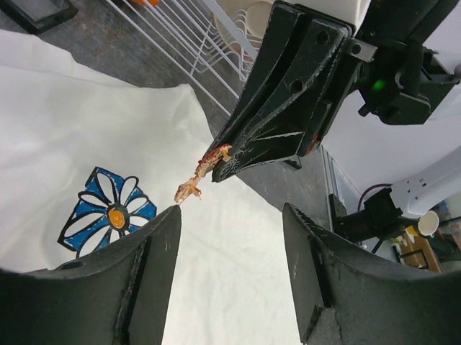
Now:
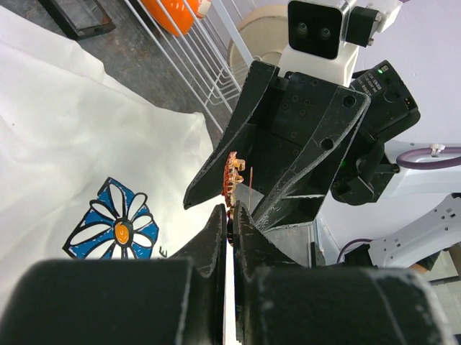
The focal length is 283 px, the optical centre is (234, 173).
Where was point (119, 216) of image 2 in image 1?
[111, 203]
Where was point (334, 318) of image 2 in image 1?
on the gripper
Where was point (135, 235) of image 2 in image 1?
[131, 217]
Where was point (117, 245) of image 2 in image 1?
[113, 230]
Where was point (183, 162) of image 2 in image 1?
[173, 138]
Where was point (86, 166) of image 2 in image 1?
[69, 160]
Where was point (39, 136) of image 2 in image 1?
[13, 140]
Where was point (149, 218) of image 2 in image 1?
[144, 199]
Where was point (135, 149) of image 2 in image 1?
[119, 135]
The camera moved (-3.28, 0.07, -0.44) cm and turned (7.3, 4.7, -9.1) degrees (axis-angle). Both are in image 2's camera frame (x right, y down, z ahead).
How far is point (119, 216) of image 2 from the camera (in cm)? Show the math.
Same point in image 1: (111, 203)
Lens distortion: small
With the camera's turn undone = (111, 203) rotated by (-7.3, -4.7, 9.1) degrees = (73, 219)
Disparity in x = 73 - 119 = -46 px
Pixels from centre = 73 - 234 = -161 px
Depth = (focal length × move right - pixels from centre × move ahead) / disparity = (283 × (-3.28) - (-161) × (-0.44)) / (-46) = (-928.24 - 70.84) / (-46) = -999.08 / (-46) = 21.7 cm
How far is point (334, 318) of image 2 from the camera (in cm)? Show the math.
Same point in image 1: it moves with the camera, so can't triangulate
Depth ≈ 3.0 cm
